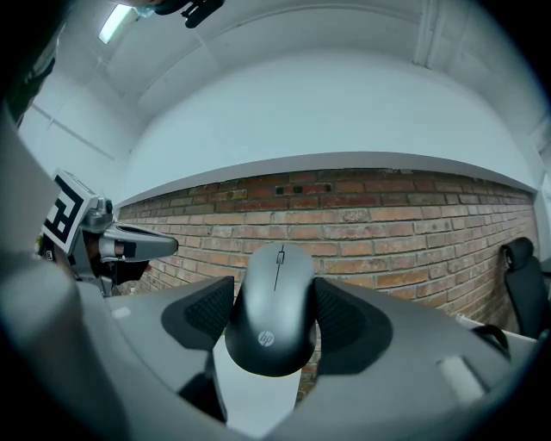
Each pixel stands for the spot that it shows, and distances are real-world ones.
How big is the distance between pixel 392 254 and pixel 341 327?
477 millimetres

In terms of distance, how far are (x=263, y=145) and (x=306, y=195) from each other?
0.250 meters

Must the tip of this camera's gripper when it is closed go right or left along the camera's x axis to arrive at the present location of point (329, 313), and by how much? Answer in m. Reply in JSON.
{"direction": "right", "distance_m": 0.042}

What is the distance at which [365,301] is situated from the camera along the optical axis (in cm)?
4.8

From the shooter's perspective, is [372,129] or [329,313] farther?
[372,129]

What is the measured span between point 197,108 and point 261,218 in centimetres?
104.3

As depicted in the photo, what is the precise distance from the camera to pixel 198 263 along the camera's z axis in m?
0.551

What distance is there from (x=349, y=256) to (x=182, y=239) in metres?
0.798

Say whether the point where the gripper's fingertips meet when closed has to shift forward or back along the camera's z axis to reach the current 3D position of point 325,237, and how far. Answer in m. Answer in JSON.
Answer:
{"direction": "forward", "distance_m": 0.330}

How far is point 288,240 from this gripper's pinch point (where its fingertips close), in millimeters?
373

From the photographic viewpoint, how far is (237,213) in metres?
0.563

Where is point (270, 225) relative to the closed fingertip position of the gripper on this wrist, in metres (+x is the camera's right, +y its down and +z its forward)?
(-0.012, -0.022, 0.400)

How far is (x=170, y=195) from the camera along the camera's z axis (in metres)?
0.764

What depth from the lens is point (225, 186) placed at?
0.623 m

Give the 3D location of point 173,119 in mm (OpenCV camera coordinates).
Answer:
(-987, -947, 884)

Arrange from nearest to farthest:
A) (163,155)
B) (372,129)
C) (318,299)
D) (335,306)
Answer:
1. (335,306)
2. (318,299)
3. (372,129)
4. (163,155)

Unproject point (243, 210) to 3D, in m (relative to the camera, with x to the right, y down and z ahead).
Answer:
(-0.142, -0.029, 0.557)

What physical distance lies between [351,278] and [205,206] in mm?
718

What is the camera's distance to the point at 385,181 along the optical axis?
42.0 cm

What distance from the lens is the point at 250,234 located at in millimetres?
518

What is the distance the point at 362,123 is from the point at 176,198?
3.448ft

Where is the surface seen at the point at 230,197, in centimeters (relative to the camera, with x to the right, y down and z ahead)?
(-21.5, -9.3, 59.5)

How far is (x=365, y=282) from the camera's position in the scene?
35.9cm

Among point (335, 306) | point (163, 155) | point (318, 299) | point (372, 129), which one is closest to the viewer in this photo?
point (335, 306)

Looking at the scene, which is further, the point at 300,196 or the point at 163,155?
the point at 163,155

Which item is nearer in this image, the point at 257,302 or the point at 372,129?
the point at 257,302

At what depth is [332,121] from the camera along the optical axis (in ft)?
1.303
